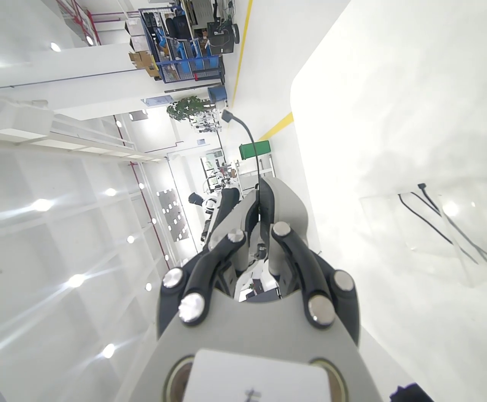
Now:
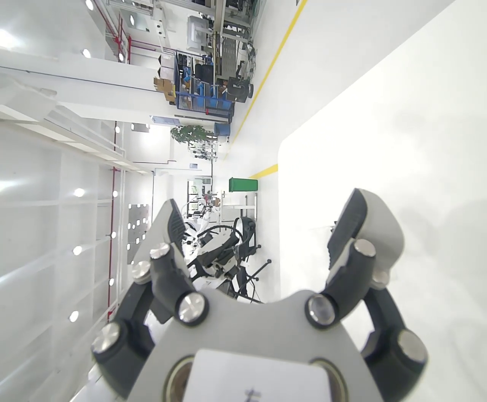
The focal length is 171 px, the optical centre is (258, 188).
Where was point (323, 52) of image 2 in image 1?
out of view
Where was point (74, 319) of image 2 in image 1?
[149, 289]
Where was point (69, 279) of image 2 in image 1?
[133, 262]
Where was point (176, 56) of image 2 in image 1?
[142, 18]
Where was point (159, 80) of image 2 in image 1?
[135, 55]
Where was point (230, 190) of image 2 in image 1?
[243, 158]
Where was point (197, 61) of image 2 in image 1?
[166, 16]
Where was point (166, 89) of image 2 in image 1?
[146, 63]
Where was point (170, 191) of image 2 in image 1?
[188, 171]
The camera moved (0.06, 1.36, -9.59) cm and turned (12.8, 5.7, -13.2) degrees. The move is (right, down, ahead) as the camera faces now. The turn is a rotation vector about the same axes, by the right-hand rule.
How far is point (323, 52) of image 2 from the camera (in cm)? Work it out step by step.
Same point in image 1: out of view, so can't triangulate
Depth by eye ≈ 143.9 cm
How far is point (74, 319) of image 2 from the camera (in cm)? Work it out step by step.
Same point in image 1: (149, 289)
Lens distortion: small
With the camera's turn undone = (149, 289) rotated by (-12.8, -5.7, 13.2) degrees = (70, 322)
Disparity in x = 70 - 74 = -4 px, too small to triangulate
Depth by eye ≈ 427.3 cm
